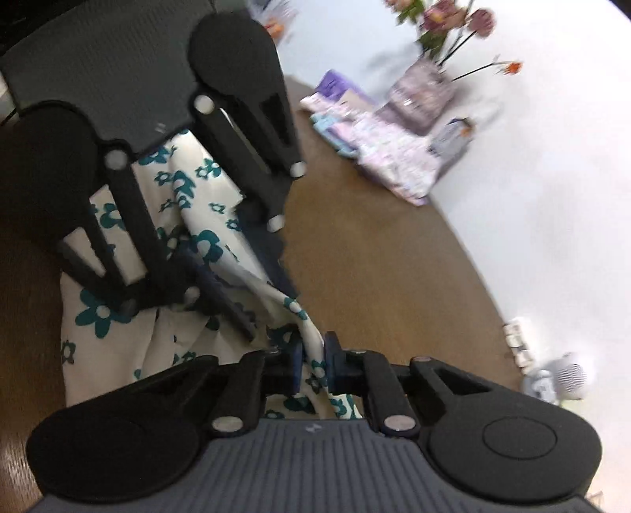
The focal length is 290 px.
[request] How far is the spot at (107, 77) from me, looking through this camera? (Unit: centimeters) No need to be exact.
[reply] About 7 cm from the camera.
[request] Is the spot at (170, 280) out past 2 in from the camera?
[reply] yes
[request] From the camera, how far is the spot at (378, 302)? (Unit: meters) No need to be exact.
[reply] The depth is 0.27 m.
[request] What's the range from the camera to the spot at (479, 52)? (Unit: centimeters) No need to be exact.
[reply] Looks like 54 cm.
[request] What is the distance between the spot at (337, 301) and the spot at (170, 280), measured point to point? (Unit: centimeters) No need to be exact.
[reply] The distance is about 15 cm.
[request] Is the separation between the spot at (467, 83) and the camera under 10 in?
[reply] no
